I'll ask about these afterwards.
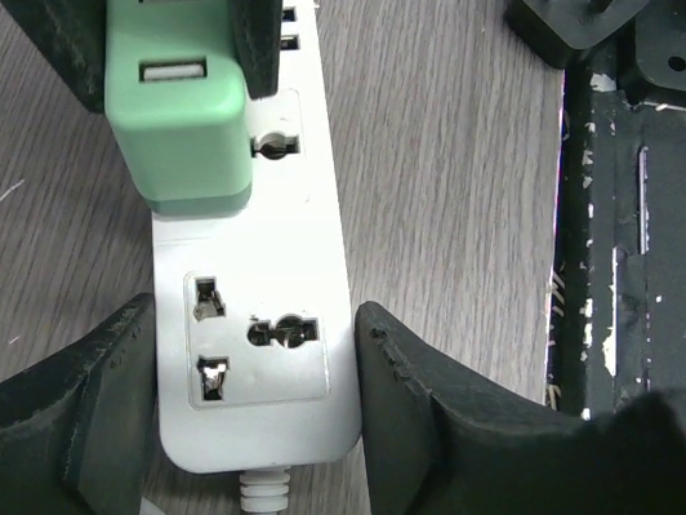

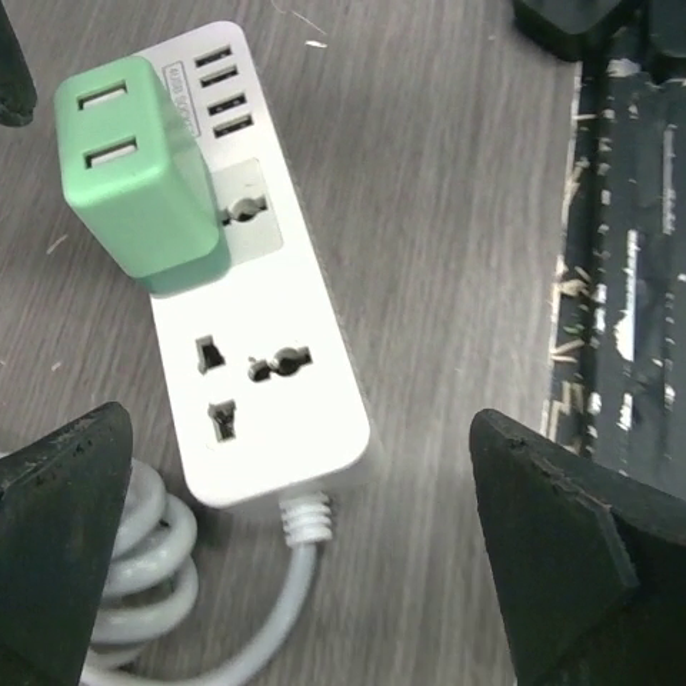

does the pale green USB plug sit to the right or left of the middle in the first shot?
Left.
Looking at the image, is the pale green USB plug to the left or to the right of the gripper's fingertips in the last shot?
Left.
